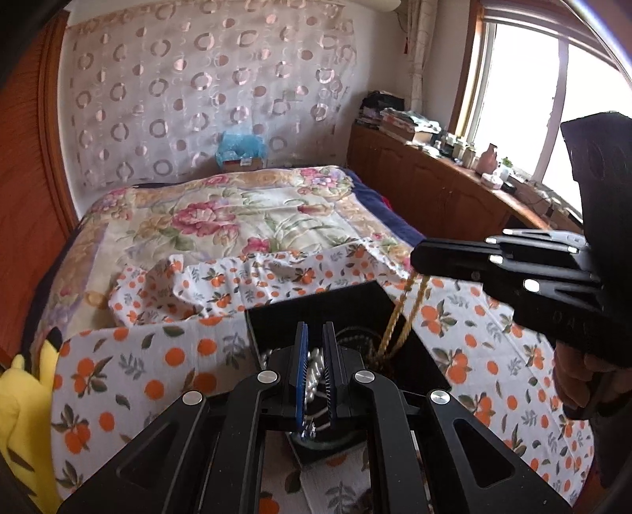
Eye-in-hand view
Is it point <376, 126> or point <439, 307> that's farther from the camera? point <376, 126>
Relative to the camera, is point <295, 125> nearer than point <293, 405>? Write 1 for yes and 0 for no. 0
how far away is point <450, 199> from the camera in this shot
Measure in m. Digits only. 1.24
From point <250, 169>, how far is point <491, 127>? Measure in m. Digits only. 1.86
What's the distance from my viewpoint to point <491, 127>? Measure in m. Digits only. 1.25
